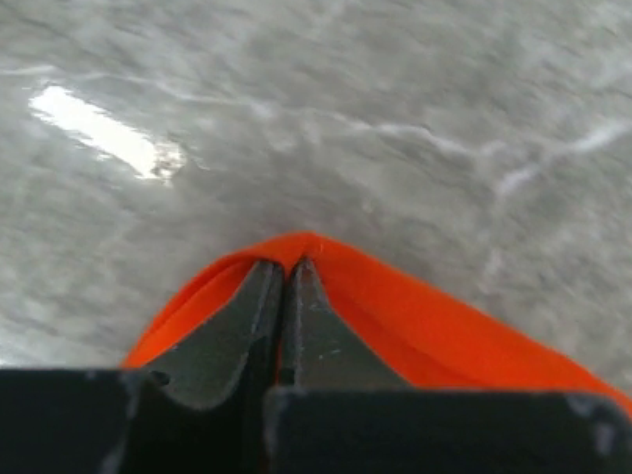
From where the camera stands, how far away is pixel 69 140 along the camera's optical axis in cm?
20.3

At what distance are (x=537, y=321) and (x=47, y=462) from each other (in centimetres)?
23.5

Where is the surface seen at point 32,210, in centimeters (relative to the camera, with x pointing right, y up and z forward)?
(-9.5, 0.9, 20.2)

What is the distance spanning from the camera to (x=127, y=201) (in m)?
0.21

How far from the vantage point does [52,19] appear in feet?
0.65

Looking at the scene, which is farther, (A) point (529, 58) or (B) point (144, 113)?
(A) point (529, 58)

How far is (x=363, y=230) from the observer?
226 millimetres

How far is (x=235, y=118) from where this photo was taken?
0.702 ft

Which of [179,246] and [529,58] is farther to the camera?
[529,58]

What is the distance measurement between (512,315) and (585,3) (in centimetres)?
12.8

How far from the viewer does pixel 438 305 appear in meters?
0.23

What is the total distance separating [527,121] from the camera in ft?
0.78

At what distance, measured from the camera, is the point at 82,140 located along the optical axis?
204 millimetres

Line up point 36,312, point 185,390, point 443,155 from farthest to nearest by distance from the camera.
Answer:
point 443,155 → point 36,312 → point 185,390

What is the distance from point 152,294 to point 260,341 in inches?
5.08

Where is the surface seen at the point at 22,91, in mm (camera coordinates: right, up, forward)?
(-97, 48, 199)

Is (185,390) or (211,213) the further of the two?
(211,213)

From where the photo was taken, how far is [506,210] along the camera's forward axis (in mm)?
238

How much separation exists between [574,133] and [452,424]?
0.772 feet

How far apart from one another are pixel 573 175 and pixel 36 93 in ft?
0.66

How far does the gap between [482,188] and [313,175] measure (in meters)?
0.07

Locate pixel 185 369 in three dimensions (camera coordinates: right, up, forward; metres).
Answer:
(-0.017, -0.017, 0.081)

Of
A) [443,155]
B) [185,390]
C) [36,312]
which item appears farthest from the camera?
[443,155]
